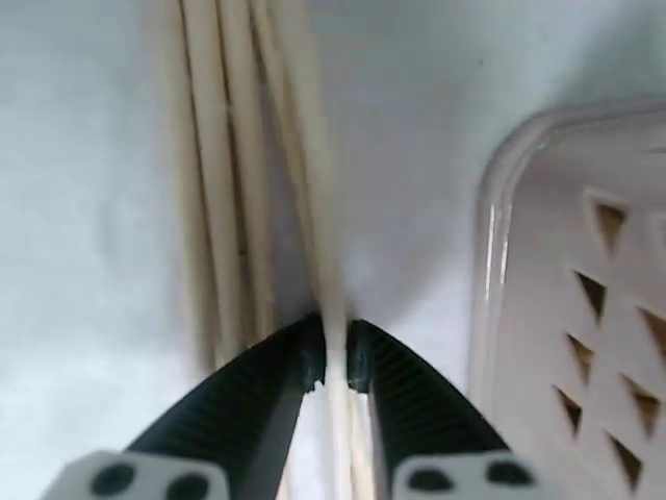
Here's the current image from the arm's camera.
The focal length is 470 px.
pixel [336, 128] distance from lens (mm):
102
pixel [401, 425] distance from lens (mm):
88
the basket wall @ [583, 302] distance from lens (mm):
98
pixel [20, 53] distance from lens (mm):
79
